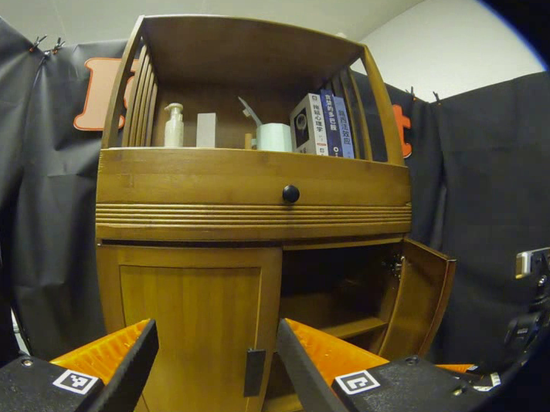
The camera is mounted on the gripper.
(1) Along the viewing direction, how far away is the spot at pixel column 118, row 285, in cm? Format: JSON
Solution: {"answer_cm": 26.6}
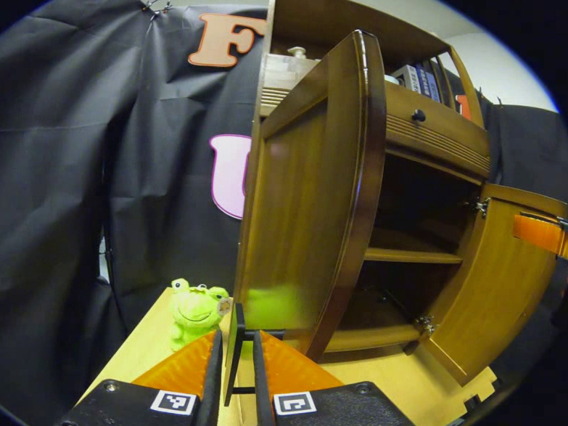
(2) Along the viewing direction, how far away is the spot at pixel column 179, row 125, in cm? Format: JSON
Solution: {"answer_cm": 60.1}
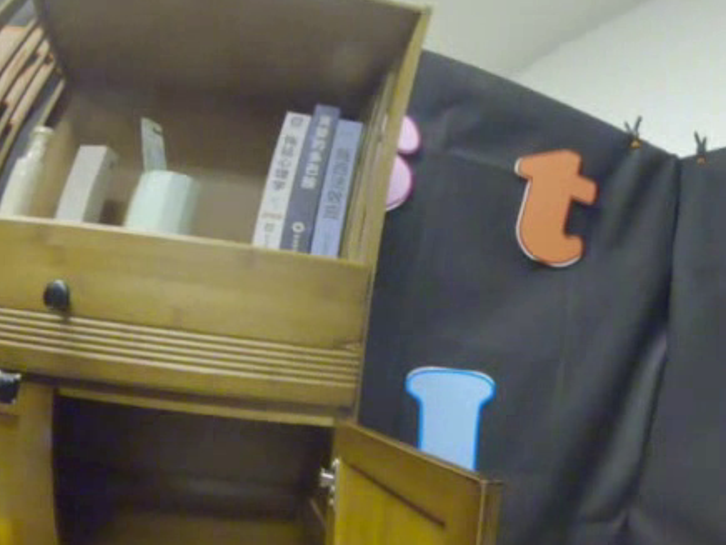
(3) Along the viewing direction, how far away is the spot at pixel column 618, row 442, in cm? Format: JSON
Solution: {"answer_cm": 91.3}
